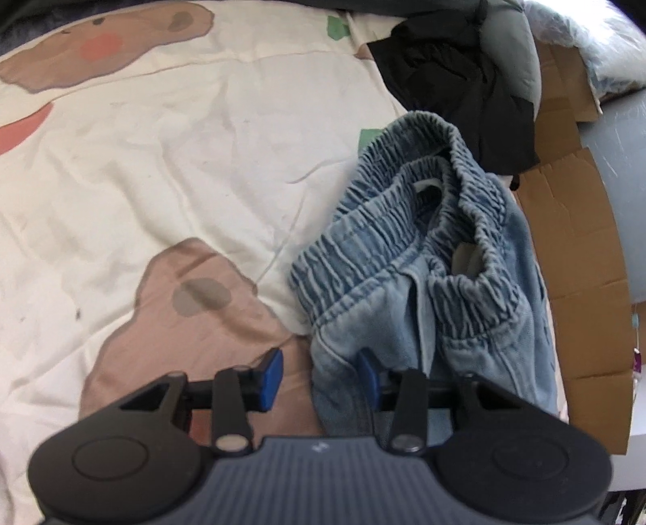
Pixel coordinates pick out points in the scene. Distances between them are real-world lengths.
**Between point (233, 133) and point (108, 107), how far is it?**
about 9.2 centimeters

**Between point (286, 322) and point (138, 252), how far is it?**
about 9.3 centimeters

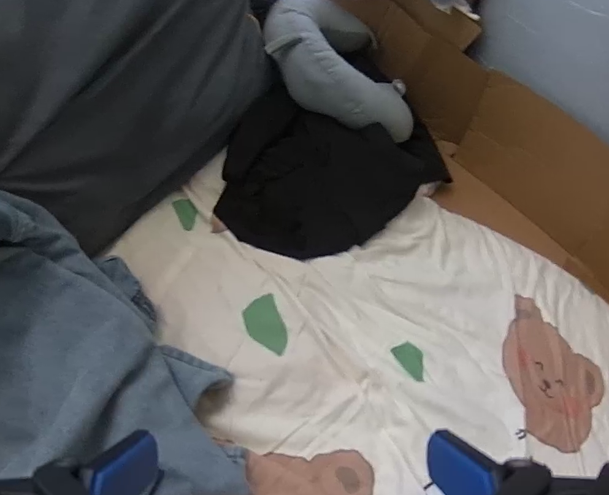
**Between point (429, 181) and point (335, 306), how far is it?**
about 31.8 centimeters

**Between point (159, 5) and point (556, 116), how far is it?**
about 62.9 centimeters

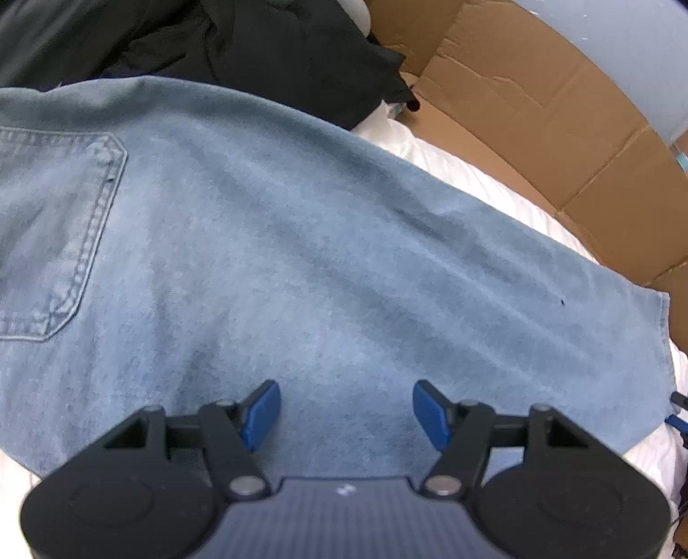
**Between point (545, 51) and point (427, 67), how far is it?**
about 18.5 centimeters

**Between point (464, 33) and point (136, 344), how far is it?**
about 53.3 centimeters

